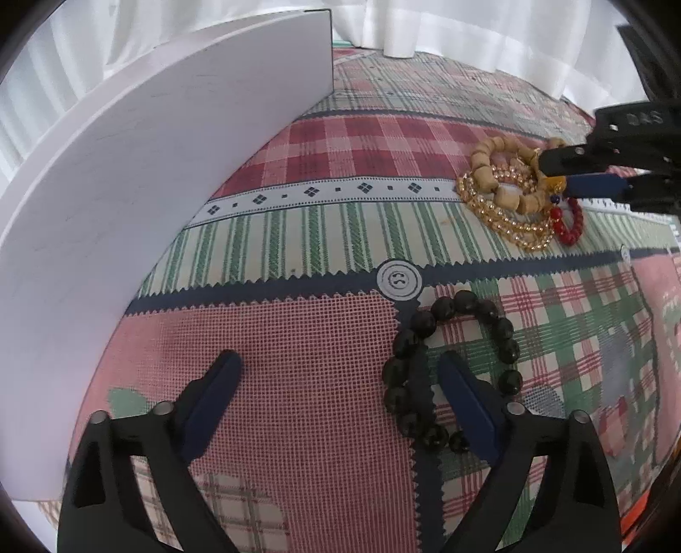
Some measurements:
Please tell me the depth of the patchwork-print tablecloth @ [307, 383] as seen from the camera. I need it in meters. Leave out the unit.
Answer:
0.108
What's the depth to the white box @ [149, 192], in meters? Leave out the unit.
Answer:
0.111
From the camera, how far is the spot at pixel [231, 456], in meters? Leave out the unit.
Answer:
0.092
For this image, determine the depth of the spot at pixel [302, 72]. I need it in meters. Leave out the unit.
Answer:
0.167
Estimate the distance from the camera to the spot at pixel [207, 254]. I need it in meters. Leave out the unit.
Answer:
0.138
